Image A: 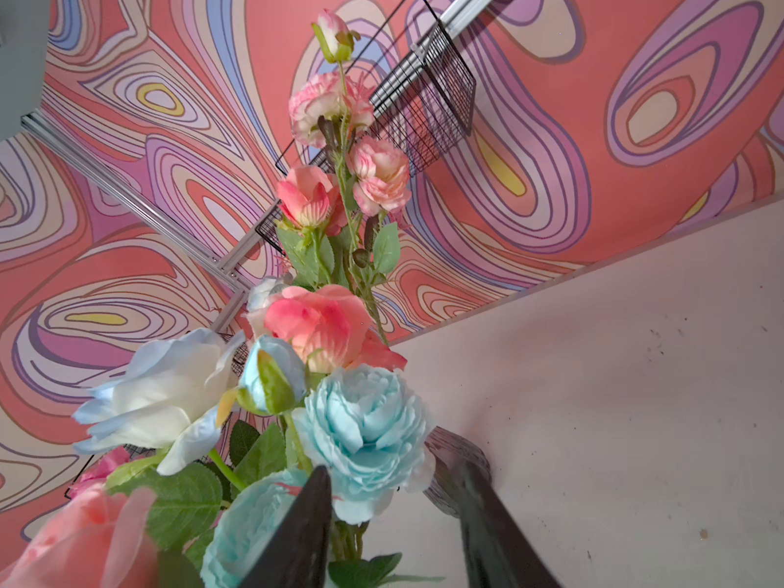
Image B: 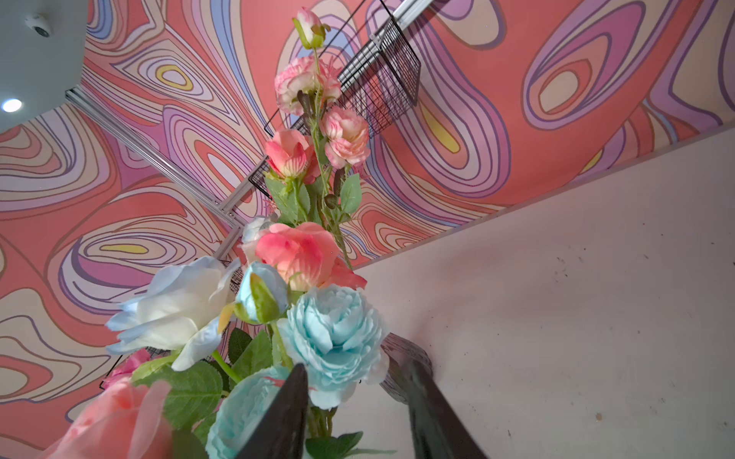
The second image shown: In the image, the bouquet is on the left.
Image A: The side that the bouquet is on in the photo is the left.
